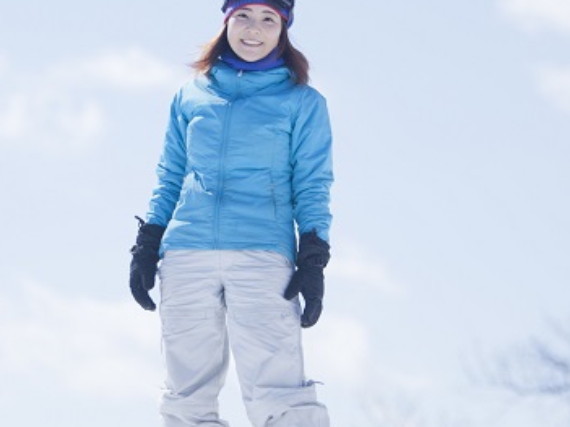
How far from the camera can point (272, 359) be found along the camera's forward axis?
3660mm

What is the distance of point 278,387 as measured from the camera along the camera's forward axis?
3.66 metres

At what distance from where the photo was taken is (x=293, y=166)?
12.6 ft

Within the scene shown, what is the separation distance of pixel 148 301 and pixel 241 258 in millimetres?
463

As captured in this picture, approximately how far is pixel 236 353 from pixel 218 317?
0.14 metres

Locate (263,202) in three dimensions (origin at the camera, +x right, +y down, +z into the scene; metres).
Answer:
(-0.07, -0.04, 3.77)

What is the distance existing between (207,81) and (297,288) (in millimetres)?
865

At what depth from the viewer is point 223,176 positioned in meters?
3.78

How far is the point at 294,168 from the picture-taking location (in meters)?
3.85

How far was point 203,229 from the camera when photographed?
3756 mm

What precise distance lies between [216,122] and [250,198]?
31 centimetres

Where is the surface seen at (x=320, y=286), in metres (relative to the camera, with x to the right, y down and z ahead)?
(0.12, 0.25, 3.70)

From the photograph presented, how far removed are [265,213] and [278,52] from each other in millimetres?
649

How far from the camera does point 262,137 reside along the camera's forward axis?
3.78 meters

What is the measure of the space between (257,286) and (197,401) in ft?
1.56

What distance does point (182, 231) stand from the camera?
381cm

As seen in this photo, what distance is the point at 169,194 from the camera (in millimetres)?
4061

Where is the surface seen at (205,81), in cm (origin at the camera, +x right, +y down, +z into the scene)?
(-29, -48, 401)
